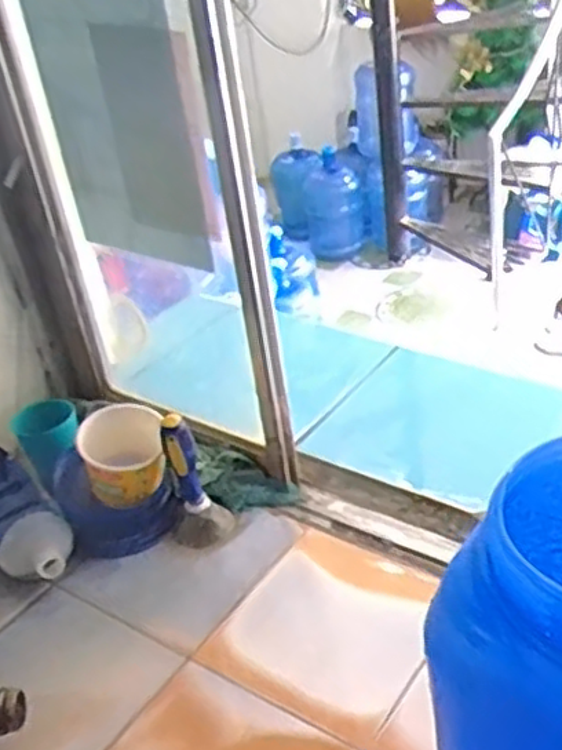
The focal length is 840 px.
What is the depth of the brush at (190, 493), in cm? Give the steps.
Edges: (179, 414), (197, 548)
Actual size parallel to the image plane ≈ 14.8 cm
Apparent size = sqrt((197 - 179)^2 + (548 - 414)^2) = 135 px
Depth = focal length * actual size / apparent size = 840 * 14.8 / 135 = 92.1 cm
